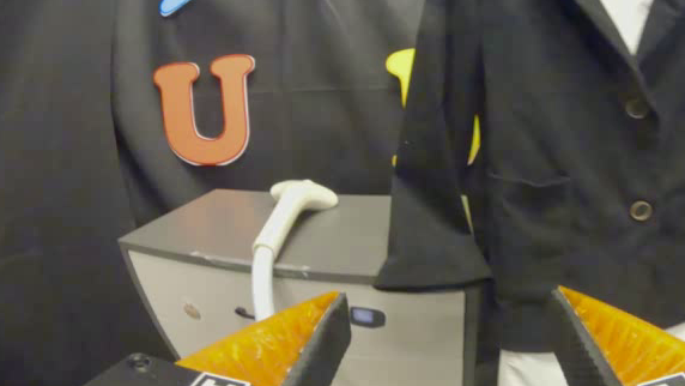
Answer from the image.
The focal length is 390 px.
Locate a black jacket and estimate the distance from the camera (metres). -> x=585, y=116, 0.322 m
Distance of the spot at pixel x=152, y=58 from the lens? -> around 0.881 m
